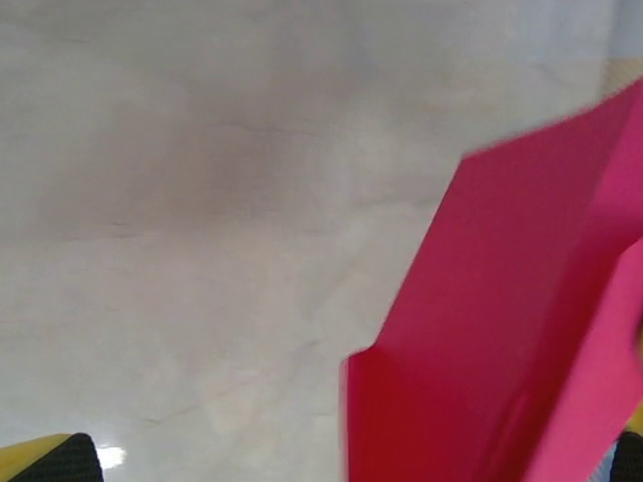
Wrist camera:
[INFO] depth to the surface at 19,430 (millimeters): 176
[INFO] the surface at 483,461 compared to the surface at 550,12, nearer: surface at 483,461
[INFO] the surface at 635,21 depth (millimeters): 643
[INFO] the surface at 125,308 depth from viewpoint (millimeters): 199
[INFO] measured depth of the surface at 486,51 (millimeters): 390
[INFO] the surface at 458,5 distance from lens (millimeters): 349
